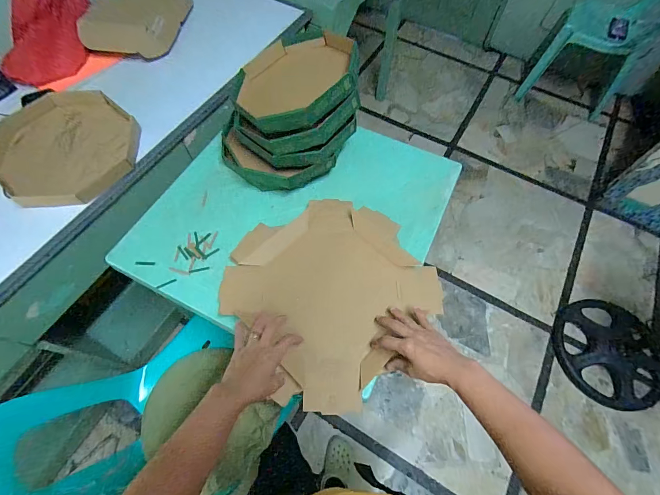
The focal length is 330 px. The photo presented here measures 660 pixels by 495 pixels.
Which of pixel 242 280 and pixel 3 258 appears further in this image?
pixel 3 258

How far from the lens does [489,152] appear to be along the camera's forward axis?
5.925 ft

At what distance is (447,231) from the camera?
4.971 ft

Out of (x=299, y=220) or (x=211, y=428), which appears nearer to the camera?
(x=211, y=428)

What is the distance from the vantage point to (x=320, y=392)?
559 mm

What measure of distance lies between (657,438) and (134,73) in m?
2.024

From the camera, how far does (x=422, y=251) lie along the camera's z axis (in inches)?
27.73

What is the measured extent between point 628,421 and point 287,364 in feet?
4.446

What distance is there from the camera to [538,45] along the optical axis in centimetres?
196.6

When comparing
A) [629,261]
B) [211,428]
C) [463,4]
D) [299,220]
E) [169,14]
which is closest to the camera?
[211,428]

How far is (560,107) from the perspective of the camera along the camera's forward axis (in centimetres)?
192.0

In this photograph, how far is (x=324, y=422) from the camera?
3.784ft

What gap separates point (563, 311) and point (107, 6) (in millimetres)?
1868

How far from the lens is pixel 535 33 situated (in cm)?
197.5

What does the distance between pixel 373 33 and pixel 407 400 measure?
188.4 cm

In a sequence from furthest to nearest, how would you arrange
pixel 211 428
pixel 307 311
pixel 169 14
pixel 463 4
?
pixel 463 4
pixel 169 14
pixel 307 311
pixel 211 428

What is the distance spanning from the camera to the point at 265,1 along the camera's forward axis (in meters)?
1.101

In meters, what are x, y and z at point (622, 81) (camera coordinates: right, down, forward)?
(1.631, -0.923, 1.839)

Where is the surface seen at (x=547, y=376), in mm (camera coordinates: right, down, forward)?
(813, 481, 1237)

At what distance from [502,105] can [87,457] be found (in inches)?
97.93

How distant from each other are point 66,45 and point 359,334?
1.116 metres

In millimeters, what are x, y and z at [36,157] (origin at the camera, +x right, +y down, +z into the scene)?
(-650, -198, 731)

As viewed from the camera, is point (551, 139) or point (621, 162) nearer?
point (621, 162)
